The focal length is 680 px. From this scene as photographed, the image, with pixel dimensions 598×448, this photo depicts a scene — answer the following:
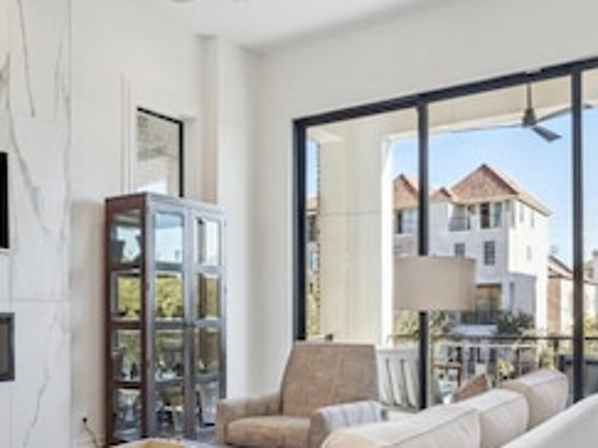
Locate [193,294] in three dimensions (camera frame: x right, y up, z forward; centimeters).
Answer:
(-83, -55, 515)

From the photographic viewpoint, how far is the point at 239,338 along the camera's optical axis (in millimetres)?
6225

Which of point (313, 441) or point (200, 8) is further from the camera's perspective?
point (200, 8)

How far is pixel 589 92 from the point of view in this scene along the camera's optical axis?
545 cm

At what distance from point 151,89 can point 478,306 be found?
311 cm

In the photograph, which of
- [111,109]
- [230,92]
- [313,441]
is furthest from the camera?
[230,92]

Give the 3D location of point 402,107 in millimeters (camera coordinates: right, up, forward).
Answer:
(808, 936, 6162)

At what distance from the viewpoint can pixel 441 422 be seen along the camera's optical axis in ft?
6.24

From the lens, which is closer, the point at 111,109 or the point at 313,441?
the point at 313,441

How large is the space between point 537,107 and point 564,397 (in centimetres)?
307

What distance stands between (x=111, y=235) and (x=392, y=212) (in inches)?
96.9

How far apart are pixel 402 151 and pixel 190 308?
91.0 inches

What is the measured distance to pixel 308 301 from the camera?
6.47 metres

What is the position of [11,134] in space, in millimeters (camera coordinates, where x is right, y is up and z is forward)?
(-1866, 572, 4290)

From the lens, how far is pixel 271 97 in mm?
6706

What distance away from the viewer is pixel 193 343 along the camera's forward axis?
5.11m

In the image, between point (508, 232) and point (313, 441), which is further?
point (508, 232)

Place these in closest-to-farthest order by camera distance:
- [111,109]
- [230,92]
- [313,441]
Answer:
1. [313,441]
2. [111,109]
3. [230,92]

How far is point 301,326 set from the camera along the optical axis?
21.1 feet

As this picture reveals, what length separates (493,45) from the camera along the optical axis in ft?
18.7

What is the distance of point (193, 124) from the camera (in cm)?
613

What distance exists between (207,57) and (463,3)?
2.11m

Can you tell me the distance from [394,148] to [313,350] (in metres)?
2.21
